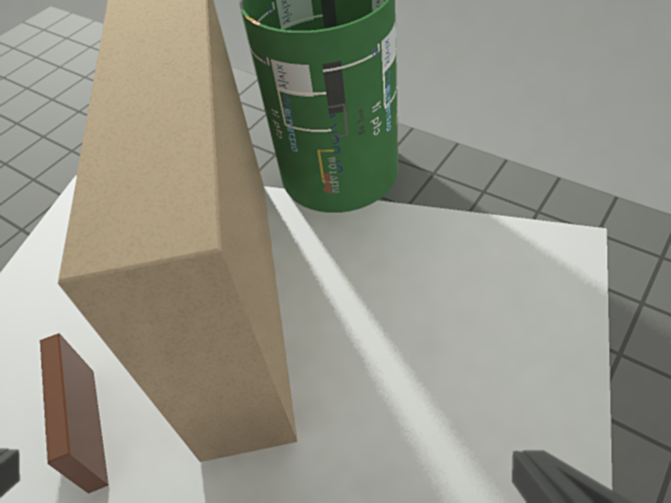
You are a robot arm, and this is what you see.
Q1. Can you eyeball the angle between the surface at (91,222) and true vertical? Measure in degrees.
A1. 90

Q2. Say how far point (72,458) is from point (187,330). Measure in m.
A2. 0.10

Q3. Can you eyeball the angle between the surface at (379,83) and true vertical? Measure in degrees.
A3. 0

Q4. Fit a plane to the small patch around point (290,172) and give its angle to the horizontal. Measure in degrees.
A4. 89

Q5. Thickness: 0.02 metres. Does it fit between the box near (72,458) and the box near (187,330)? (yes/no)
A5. yes

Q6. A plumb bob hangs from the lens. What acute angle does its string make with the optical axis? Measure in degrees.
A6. 40

